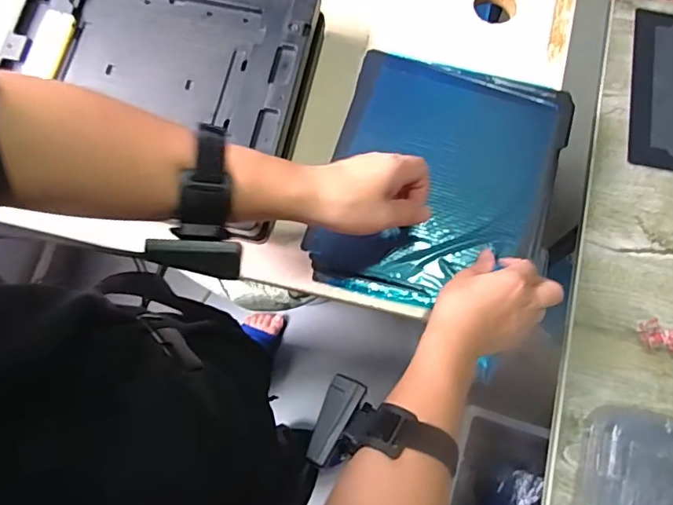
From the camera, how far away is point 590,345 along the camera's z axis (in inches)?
21.00

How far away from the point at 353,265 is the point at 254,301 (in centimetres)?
36.4

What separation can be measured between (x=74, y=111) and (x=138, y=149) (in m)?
0.04

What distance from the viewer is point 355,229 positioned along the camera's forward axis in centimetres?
38.8

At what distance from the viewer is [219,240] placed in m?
0.38

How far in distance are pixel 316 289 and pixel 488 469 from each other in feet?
2.62

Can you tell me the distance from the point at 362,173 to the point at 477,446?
37.31 inches

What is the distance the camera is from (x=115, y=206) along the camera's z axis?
0.35 m

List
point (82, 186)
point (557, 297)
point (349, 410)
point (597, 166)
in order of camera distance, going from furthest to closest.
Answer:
1. point (597, 166)
2. point (557, 297)
3. point (349, 410)
4. point (82, 186)

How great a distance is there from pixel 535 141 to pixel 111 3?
0.47m

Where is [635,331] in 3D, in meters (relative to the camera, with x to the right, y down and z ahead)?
(0.343, 0.091, 0.533)

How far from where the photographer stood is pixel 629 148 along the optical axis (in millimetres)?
591

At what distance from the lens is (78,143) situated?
0.32 metres

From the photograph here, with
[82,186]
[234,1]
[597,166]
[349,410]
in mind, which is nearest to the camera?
[82,186]

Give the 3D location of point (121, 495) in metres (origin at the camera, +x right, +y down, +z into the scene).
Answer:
(-0.155, 0.177, 0.377)

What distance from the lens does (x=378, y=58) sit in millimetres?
547

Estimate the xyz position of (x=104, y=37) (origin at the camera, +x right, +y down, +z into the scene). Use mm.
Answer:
(-236, -221, 535)

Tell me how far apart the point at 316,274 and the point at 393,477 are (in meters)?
0.24

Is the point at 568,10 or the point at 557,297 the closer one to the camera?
the point at 557,297

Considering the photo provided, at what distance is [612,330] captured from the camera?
0.54 metres

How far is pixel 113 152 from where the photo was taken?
327 millimetres

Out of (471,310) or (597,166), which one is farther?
(597,166)
